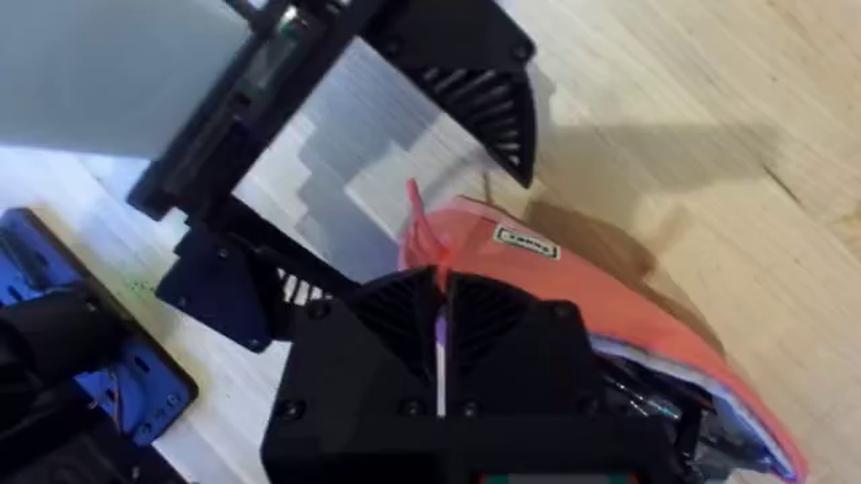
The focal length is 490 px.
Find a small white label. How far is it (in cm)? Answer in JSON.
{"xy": [506, 235], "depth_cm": 23.3}
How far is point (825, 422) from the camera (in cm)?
29.0
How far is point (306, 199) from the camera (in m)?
0.331
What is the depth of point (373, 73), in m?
0.309
